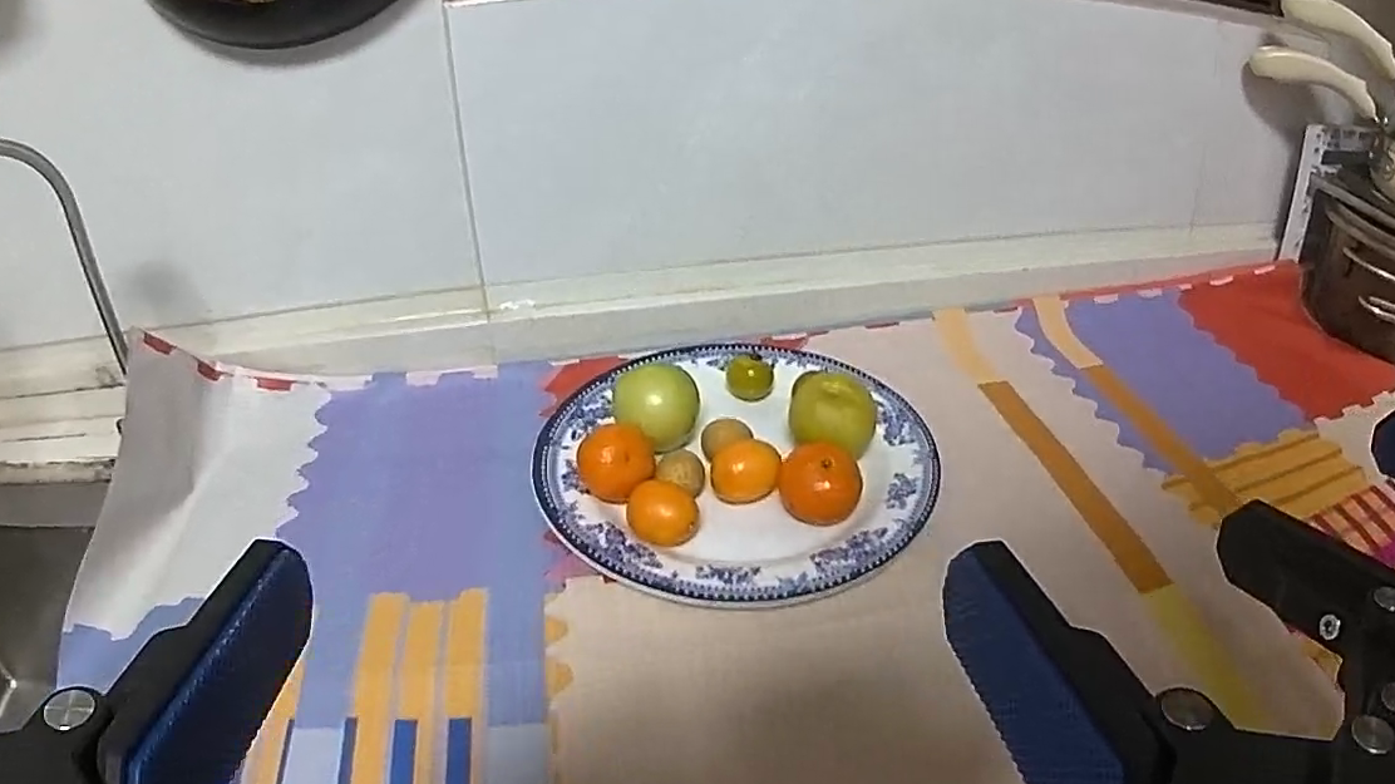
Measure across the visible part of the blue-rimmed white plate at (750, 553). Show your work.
Real size: about 21.5 cm
Edge pixels: (535, 474), (938, 474)
Apparent size = 938 - 535 = 403 px
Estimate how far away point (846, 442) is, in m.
0.385
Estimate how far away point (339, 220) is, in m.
0.470
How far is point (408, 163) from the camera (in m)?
0.457
